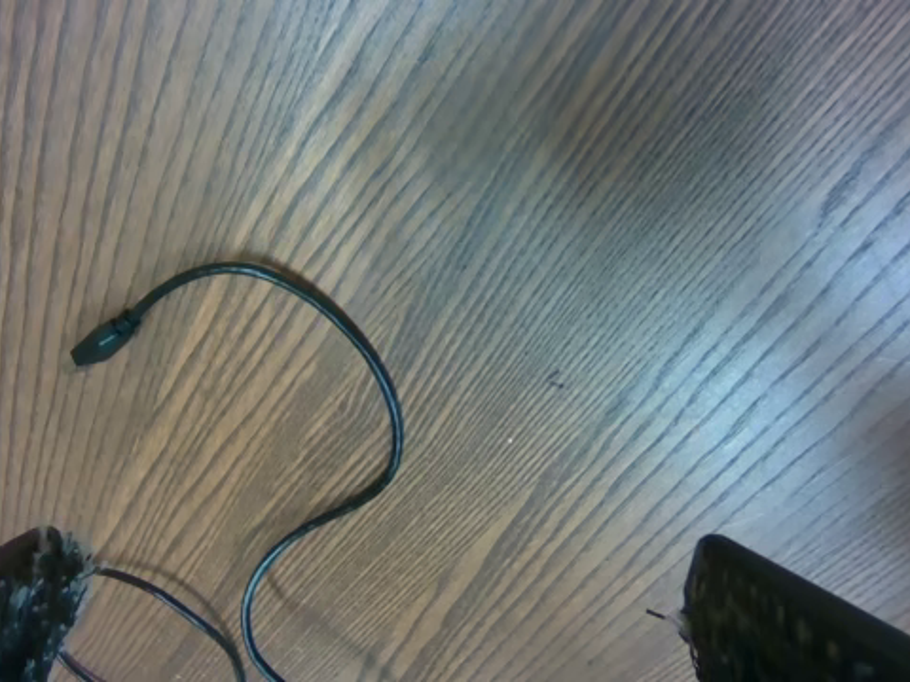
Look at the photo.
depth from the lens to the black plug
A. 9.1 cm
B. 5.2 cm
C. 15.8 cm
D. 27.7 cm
D. 27.7 cm
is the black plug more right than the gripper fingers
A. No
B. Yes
A. No
